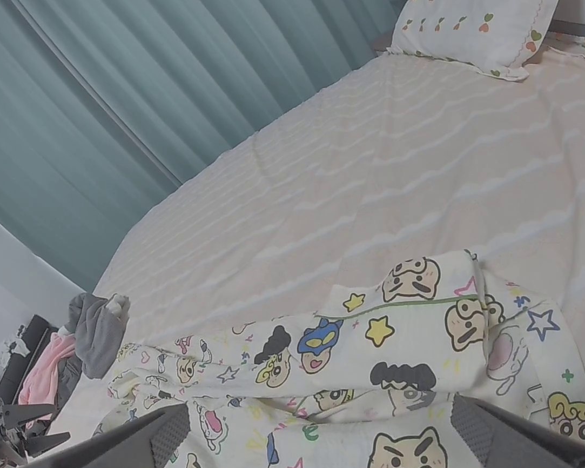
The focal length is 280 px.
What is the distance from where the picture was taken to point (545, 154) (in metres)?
0.244

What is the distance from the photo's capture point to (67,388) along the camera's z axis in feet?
1.927

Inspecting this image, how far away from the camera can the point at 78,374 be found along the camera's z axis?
61.3 centimetres

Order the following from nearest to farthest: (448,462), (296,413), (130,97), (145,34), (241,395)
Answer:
(448,462)
(296,413)
(241,395)
(145,34)
(130,97)

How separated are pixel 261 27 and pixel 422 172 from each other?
50.66 inches

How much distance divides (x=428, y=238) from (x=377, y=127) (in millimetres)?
336

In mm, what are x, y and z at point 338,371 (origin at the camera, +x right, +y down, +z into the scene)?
(35, 106, 198)

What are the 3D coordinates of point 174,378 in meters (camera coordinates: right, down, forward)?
(-0.162, 0.188, 0.331)

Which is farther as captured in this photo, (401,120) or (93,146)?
(93,146)

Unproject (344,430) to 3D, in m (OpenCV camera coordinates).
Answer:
(0.034, 0.131, 0.159)

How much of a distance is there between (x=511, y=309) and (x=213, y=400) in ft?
0.948

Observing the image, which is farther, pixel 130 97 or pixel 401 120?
pixel 130 97

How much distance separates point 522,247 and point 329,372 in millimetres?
199

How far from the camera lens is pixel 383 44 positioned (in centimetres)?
120.8

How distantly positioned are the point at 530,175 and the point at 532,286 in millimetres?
140

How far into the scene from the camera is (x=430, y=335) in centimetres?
17.4

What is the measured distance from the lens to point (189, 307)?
1.547 ft

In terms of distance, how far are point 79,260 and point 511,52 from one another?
2.806 m

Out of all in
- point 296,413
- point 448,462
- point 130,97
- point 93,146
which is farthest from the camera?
point 93,146

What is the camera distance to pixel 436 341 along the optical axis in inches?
6.65

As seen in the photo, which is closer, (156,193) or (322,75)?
(322,75)

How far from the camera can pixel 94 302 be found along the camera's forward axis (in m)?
0.753

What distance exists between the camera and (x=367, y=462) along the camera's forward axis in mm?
132
